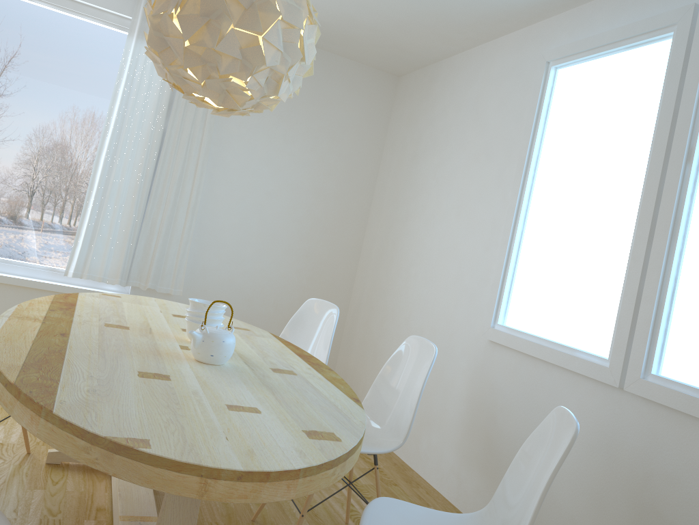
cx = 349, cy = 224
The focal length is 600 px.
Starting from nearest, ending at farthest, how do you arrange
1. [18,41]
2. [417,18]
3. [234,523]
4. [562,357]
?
[234,523] < [562,357] < [417,18] < [18,41]

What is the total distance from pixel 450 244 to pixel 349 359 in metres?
1.48

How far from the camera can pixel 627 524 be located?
226cm

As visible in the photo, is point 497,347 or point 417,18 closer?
point 497,347

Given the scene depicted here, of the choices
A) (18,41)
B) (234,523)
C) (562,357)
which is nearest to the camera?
(234,523)

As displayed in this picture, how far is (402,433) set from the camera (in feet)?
7.81

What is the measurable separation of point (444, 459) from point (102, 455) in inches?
99.7

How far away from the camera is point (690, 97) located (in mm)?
2363

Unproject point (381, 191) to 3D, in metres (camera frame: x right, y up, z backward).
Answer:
(0.26, 0.26, -4.90)

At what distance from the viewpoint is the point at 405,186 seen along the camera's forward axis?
4531mm

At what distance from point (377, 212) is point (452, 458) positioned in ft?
6.94

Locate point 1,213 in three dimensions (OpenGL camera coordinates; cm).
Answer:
(-235, 7, -408)

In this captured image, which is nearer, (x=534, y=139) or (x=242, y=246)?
(x=534, y=139)

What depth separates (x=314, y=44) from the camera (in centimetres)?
228

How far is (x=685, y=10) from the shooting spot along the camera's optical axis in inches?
97.4

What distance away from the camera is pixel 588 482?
2461 mm

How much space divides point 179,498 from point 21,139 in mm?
3326

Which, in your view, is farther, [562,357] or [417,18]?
[417,18]

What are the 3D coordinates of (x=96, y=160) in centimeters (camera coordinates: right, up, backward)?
(-175, 44, -419)

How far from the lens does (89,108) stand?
14.0 feet

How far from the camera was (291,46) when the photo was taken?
6.88 ft

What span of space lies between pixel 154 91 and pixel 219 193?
2.81 feet

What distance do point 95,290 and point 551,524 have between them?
3.19 metres
